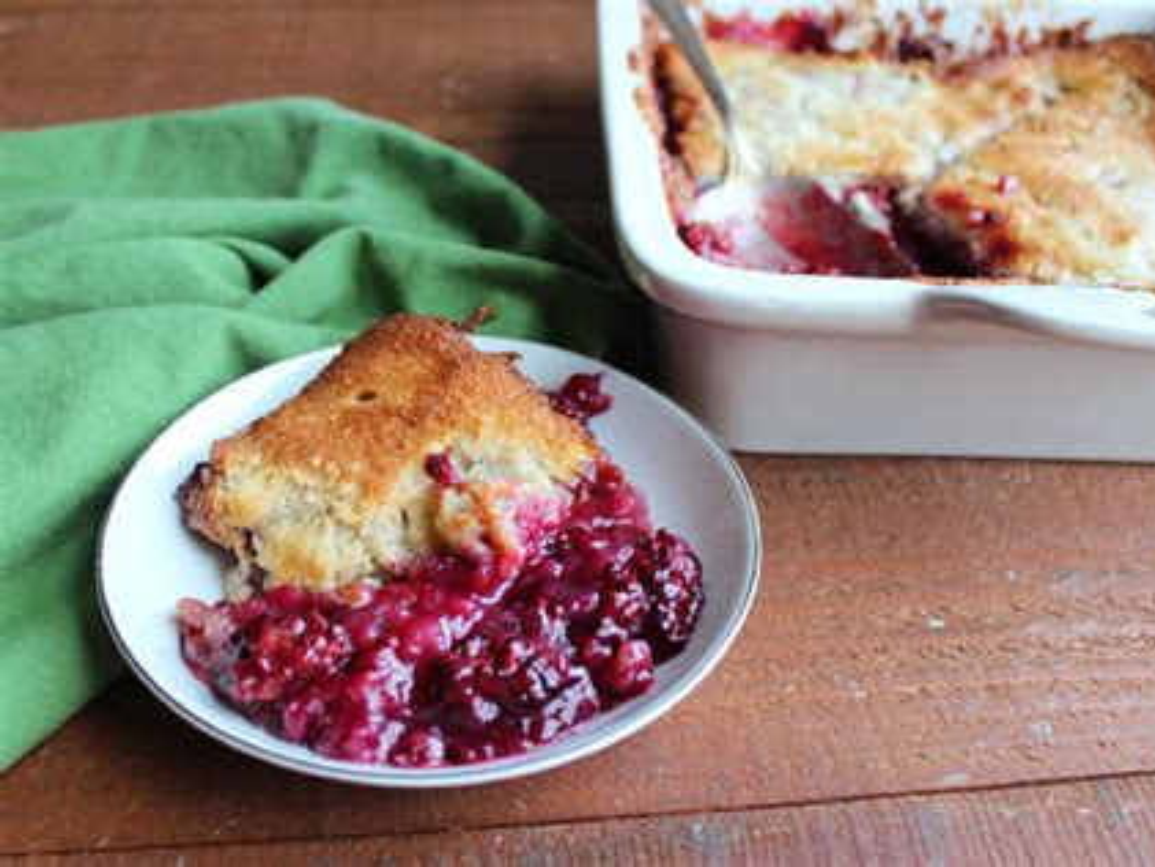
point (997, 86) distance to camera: 71.6 centimetres.
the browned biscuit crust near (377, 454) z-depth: 53.1 centimetres.
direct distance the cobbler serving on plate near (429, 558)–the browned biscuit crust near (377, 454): 3.0 centimetres.
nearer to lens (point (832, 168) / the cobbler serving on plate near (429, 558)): The cobbler serving on plate near (429, 558).
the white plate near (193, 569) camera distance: 53.2 centimetres.
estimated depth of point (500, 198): 66.5 centimetres.
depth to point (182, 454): 55.6 centimetres.
